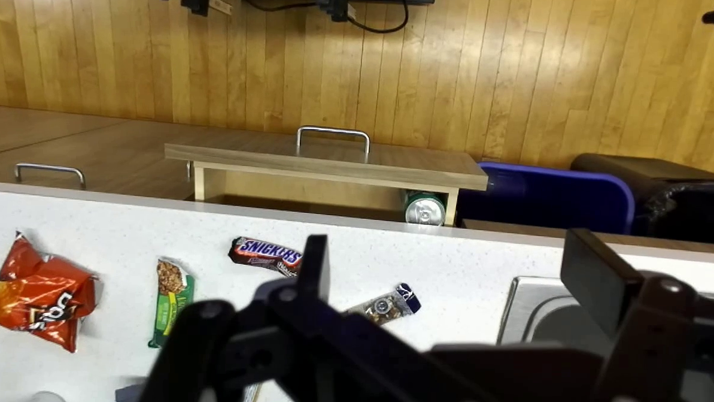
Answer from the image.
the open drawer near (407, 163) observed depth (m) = 0.60
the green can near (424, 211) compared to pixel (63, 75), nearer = green can near (424, 211)
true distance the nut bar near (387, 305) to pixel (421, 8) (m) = 0.98
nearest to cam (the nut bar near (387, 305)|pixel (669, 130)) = nut bar near (387, 305)
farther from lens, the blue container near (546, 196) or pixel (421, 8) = pixel (421, 8)
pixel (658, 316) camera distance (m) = 0.10
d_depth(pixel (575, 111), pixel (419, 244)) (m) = 0.76
